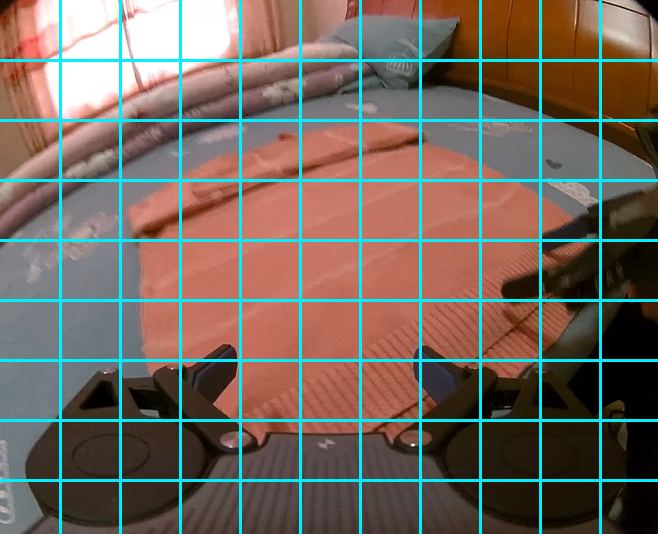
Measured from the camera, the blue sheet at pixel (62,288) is 32.5 cm away.
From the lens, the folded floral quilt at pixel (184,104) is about 80.3 cm away.
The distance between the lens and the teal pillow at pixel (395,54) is 88.5 cm.
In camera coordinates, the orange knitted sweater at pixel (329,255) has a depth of 28.4 cm.
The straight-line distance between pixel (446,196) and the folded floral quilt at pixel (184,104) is 89.2 cm.
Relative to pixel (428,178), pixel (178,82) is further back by 40.1 cm.
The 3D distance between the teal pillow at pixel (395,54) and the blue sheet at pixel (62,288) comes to 119.0 cm.
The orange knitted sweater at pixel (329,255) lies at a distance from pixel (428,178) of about 19.3 cm.
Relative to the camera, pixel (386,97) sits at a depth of 83.9 cm.
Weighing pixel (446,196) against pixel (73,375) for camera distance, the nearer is pixel (73,375).
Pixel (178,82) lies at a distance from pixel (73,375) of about 95.7 cm.
